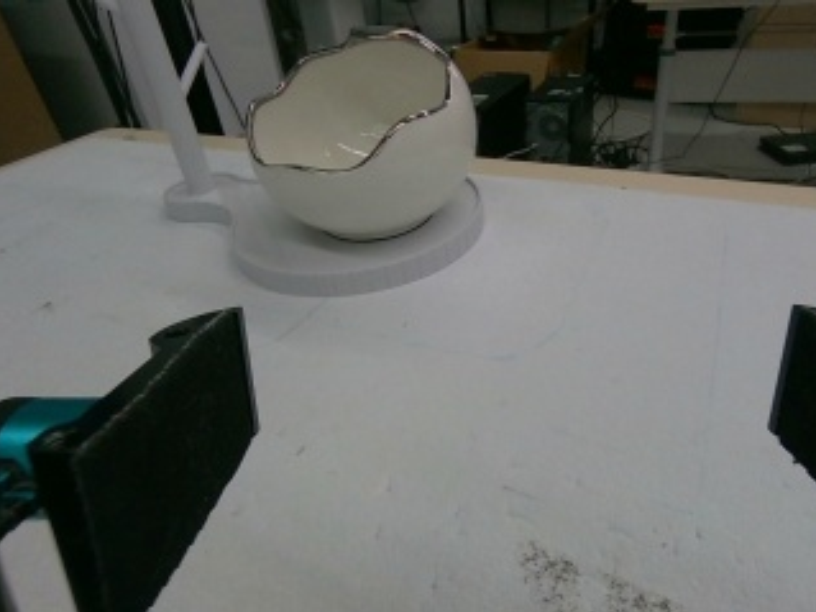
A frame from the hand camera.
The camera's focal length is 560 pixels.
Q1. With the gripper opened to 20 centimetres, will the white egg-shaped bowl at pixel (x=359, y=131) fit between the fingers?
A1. Yes.

